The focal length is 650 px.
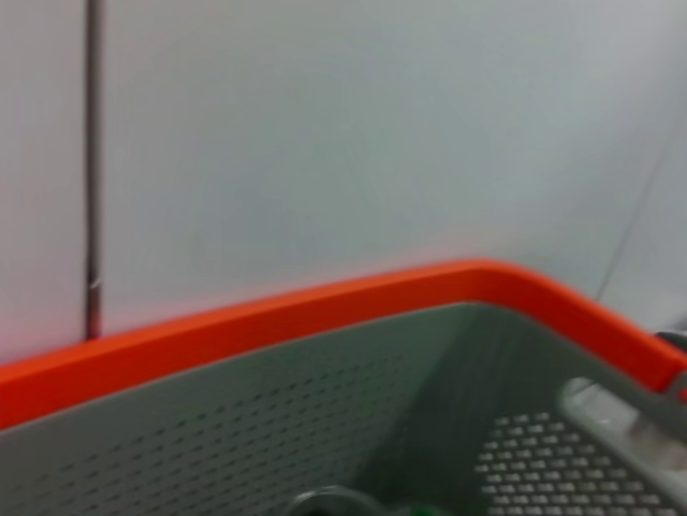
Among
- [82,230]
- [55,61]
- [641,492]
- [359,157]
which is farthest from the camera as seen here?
[641,492]

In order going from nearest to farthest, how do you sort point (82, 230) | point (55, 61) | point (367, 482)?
point (55, 61)
point (82, 230)
point (367, 482)

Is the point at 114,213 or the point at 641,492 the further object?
the point at 641,492

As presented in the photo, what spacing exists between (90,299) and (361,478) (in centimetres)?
23.0

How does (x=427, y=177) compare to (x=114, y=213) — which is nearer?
(x=114, y=213)

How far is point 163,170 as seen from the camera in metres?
0.25

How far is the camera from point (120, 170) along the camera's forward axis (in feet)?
0.78

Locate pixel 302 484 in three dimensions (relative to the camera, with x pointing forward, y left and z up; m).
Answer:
(0.387, 0.020, -0.131)

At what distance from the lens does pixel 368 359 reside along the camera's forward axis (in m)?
0.36

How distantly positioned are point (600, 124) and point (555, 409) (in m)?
0.17

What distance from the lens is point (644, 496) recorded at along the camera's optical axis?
1.125 ft

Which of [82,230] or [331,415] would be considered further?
[331,415]

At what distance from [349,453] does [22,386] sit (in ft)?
0.68

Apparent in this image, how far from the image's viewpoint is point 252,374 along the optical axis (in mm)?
314

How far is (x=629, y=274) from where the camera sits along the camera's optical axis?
54.1cm

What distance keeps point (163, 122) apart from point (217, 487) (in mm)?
198

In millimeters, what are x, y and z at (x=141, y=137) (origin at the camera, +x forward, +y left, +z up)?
(236, 70, 45)

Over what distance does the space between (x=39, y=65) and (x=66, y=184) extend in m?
0.04

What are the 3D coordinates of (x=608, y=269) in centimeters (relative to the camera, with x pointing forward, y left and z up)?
(51.0, -21.0, -0.5)

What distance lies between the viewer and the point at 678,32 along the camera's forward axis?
1.317 feet

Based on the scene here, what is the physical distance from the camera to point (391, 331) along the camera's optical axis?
358mm

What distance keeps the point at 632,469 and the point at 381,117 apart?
0.23 m

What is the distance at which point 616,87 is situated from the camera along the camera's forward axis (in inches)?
15.43
